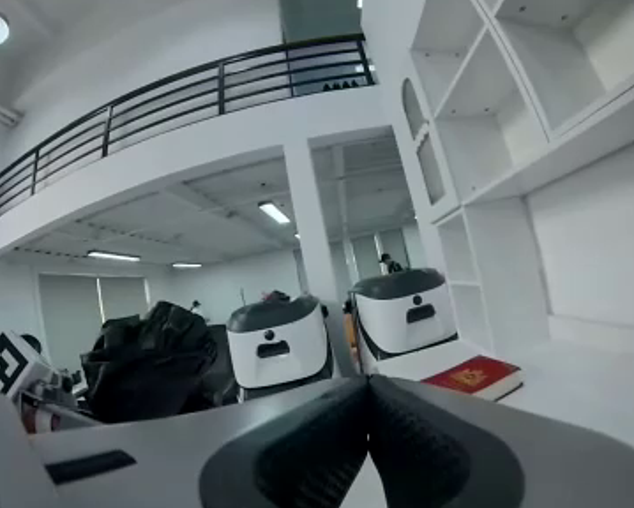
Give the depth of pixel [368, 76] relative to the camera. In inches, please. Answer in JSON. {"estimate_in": 95.2}
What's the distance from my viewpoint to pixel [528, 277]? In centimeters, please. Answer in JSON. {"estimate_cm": 68.9}
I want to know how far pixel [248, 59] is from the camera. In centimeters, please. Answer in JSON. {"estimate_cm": 264.9}
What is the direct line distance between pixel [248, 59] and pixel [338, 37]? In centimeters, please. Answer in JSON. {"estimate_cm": 105.7}
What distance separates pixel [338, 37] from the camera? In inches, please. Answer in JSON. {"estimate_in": 100.6}
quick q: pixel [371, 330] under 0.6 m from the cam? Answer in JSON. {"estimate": false}
